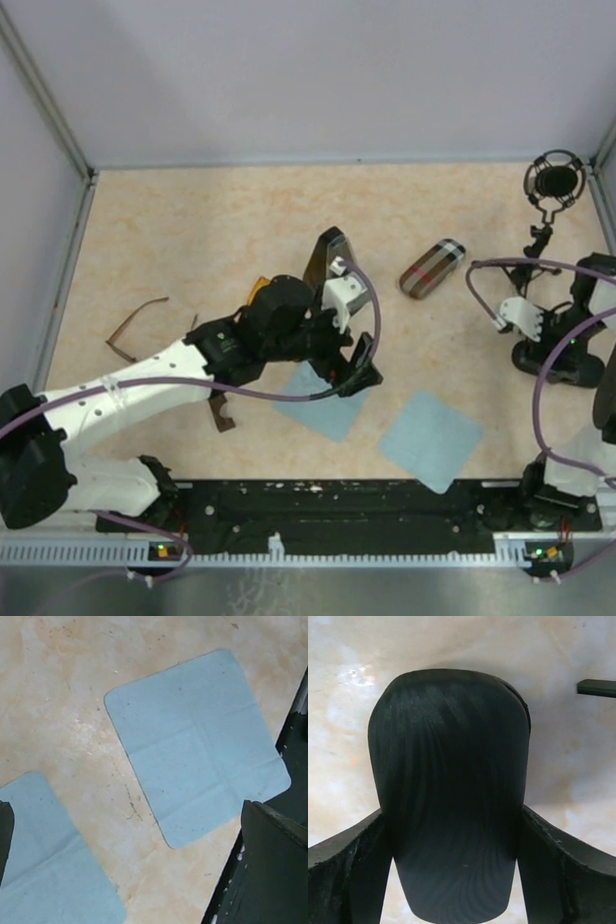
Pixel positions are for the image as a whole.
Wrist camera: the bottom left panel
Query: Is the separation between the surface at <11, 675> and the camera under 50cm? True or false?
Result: True.
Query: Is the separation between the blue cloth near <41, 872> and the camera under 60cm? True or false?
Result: True.
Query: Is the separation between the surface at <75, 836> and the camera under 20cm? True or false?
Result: False.
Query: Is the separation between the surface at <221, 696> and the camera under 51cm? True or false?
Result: True.
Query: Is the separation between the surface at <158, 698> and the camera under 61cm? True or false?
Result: True.
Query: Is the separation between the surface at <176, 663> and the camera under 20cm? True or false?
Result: False.
